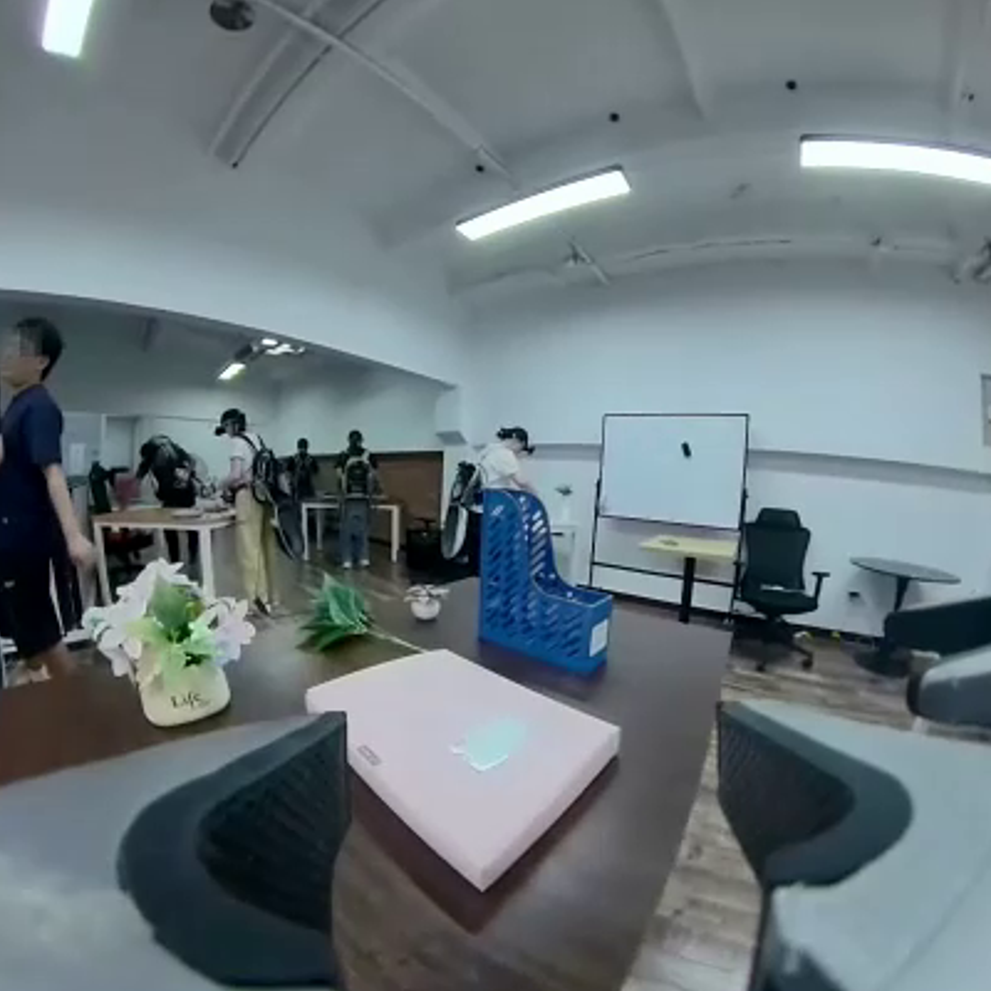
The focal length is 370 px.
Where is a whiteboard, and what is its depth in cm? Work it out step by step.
Position in the image: (647, 474)
Edges: (603, 466), (744, 472)
Apparent size = √((744 - 603)² + (472 - 466)²) = 141 px
Actual size ≈ 112.0 cm
Depth = focal length · actual size / apparent size = 370 · 112.0 / 141 = 293.9 cm
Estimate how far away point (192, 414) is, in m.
3.939
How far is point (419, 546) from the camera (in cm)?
388.7
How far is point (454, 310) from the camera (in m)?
3.689
